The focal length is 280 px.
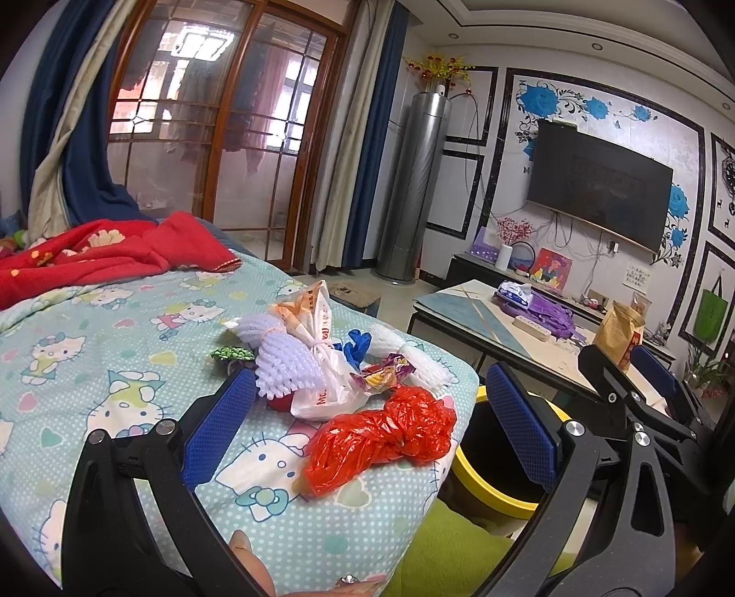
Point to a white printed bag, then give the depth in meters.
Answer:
[321,331], 0.307 meters

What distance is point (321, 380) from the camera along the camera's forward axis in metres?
0.235

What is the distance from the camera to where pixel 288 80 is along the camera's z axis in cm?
165.0

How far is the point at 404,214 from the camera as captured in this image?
2.424 meters

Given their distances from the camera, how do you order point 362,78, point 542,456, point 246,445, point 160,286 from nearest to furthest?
point 542,456 → point 246,445 → point 160,286 → point 362,78

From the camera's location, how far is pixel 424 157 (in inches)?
88.74

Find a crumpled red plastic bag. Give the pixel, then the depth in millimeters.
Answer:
[381,436], 200 millimeters

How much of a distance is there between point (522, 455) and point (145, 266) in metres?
0.629

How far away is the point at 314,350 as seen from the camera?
11.26 inches

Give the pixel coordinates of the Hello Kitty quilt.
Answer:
(92, 348)

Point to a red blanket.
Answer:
[115, 253]

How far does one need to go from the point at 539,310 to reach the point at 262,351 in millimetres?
1189

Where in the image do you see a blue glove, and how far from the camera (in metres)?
[359,345], 0.321 metres

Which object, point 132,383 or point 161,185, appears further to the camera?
point 161,185

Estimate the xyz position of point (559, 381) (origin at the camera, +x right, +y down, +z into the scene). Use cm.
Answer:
(59.8, 27.7, 70.3)

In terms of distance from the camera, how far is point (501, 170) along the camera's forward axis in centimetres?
212.7

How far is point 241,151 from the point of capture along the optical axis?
5.507 ft

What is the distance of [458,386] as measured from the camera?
0.350 meters

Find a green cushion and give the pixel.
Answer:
(450, 546)

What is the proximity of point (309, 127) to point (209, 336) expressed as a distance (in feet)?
7.031

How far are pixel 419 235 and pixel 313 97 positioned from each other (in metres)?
1.545

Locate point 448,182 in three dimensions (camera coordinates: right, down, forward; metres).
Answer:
(0.764, -1.043, 2.470)

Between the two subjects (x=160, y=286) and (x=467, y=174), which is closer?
(x=160, y=286)
